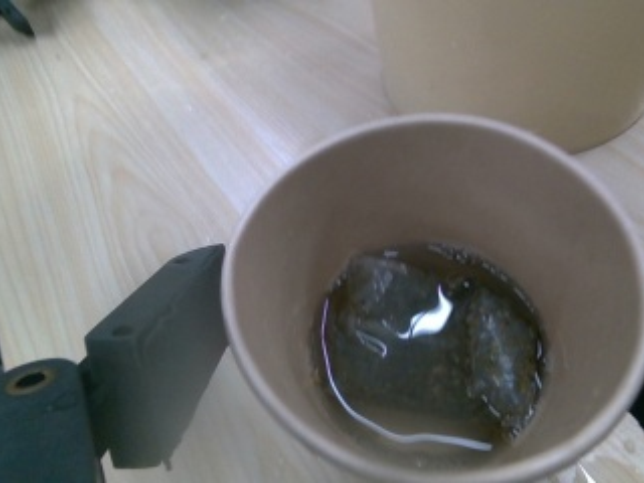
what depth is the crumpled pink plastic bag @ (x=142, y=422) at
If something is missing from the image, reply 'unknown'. unknown
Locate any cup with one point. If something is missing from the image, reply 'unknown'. (x=435, y=302)
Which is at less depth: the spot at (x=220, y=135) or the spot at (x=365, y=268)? The spot at (x=365, y=268).
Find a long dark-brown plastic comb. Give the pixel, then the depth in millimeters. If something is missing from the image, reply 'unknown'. unknown
